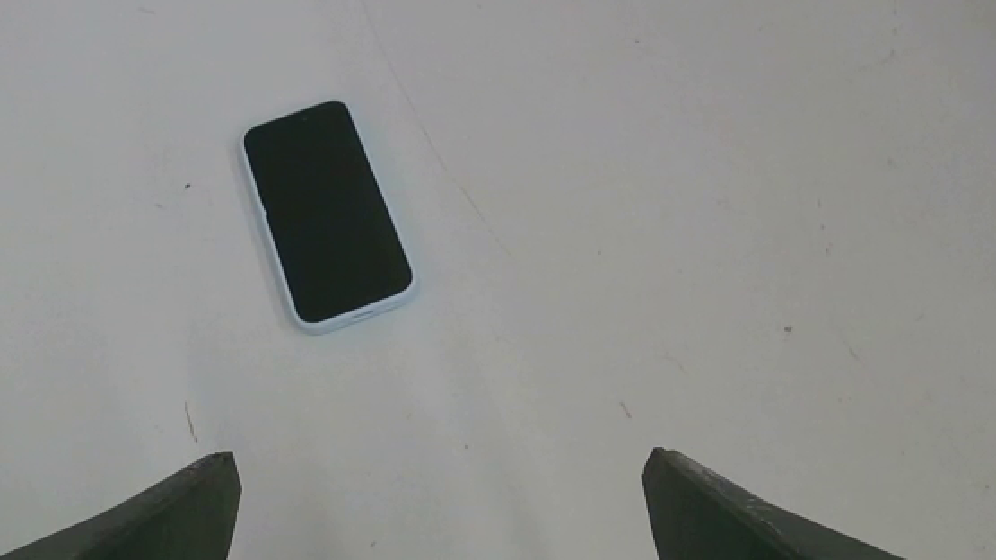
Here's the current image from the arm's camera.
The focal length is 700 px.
### Check: the phone seen at (334, 243) lies to the left of the end effector?
1. Yes
2. No
1

### How far in the gripper's pointing direction does the phone seen at (334, 243) lie beyond the fingertips?
1. 13.0 centimeters
2. 6.9 centimeters
3. 24.4 centimeters
4. 3.7 centimeters
3

